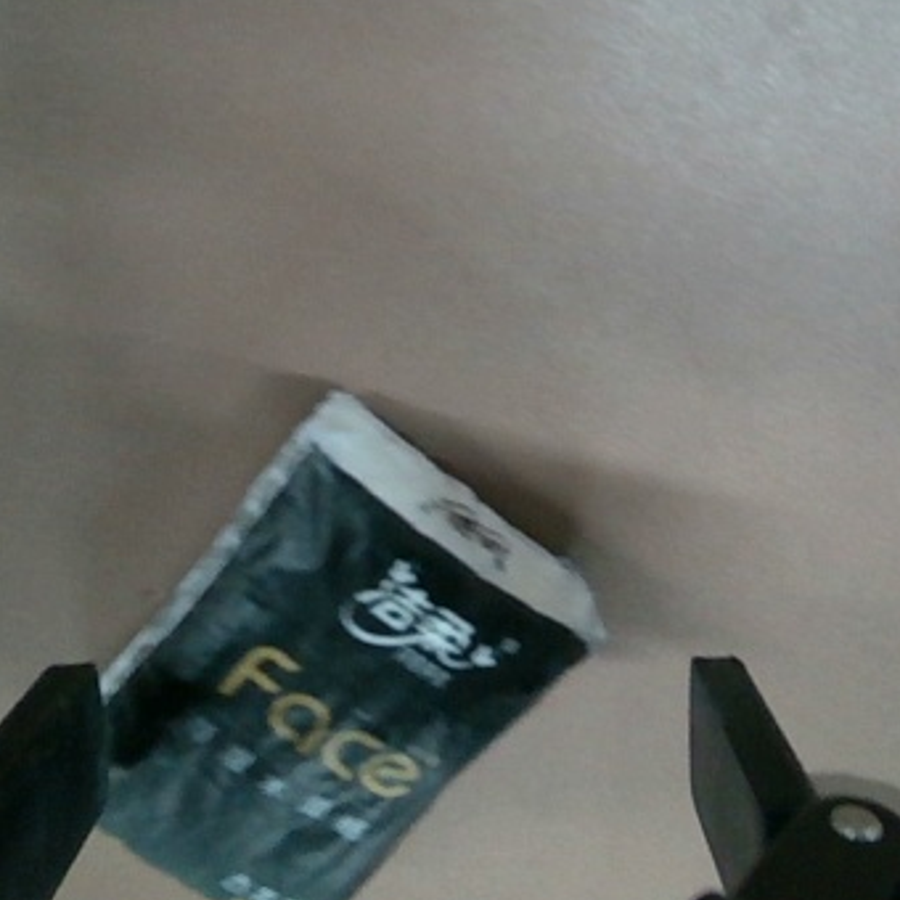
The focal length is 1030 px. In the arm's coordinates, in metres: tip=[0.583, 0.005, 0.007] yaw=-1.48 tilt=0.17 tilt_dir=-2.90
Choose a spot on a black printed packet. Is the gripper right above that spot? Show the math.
Black printed packet: at (353, 713)
Going straight down, the gripper lands at: (397, 681)
Gap right in the image ≈ -0.007 m
Gap up in the image ≈ 0.006 m (measured parallel to the ground, though from here the point appears below the landing spot)
Image right, in the arm's axes = (cos(yaw), sin(yaw)) = (cos(-1.48), sin(-1.48)) = (0.091, -0.996)
Image up, in the arm's axes = (-sin(yaw), cos(yaw)) = (0.996, 0.091)
Move = gap right · image right + gap up · image up = -0.007 · (0.091, -0.996) + 0.006 · (0.996, 0.091) = (0.005, 0.008) m
New position = tip + move = (0.583, 0.005) + (0.005, 0.008) = (0.588, 0.013) m
Distance to move = √(0.005² + 0.008²) = 0.009 m
Lined up (within 0.02 m)? 0.009 < 0.02, so yes
